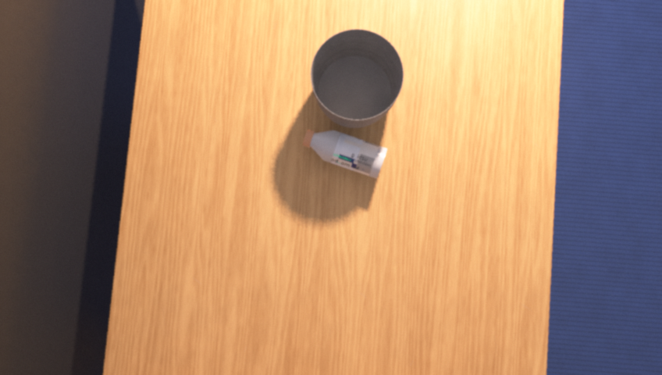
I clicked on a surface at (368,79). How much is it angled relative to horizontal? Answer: 0°.
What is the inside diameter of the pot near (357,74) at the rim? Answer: 6.0in.
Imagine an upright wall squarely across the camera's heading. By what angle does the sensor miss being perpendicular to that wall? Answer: 5°.
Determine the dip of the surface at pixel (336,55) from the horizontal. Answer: 82°.
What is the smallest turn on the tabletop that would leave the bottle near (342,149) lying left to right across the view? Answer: 19°.
